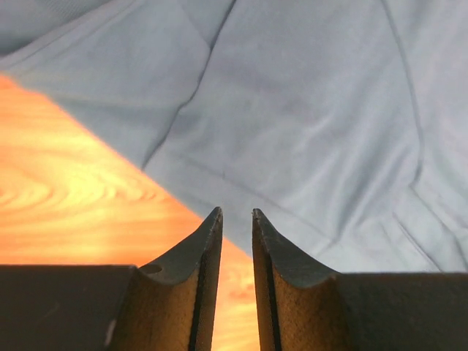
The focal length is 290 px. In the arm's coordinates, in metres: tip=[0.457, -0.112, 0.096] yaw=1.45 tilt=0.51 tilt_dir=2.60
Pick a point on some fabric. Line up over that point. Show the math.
Fabric: at (316, 112)
Where the gripper would land: (215, 165)
Error right in the image ≈ 0.079 m
Error up in the image ≈ 0.038 m
Image right, in the arm's axes = (cos(yaw), sin(yaw)) = (cos(1.45), sin(1.45)) = (0.121, 0.993)
Image up, in the arm's axes = (-sin(yaw), cos(yaw)) = (-0.993, 0.121)
Move = error right × image right + error up × image up = 0.079 × (0.121, 0.993) + 0.038 × (-0.993, 0.121) = (-0.028, 0.083) m
Target = tip + move = (0.457, -0.112) + (-0.028, 0.083) = (0.429, -0.029) m
Distance to move = √((-0.028)² + 0.083²) = 0.088 m
Lined up before moving (within 0.02 m)? 0.088 ≥ 0.02, so no
